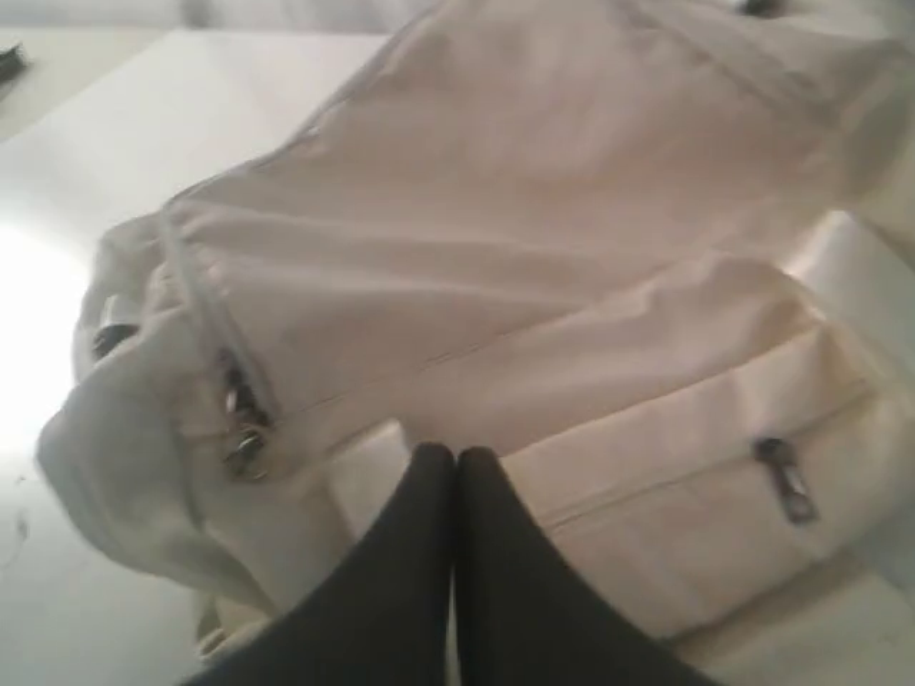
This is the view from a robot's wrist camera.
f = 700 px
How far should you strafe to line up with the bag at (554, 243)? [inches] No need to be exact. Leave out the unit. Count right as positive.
2

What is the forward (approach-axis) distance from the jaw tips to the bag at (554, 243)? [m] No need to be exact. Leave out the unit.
0.28

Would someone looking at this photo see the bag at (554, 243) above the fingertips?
yes

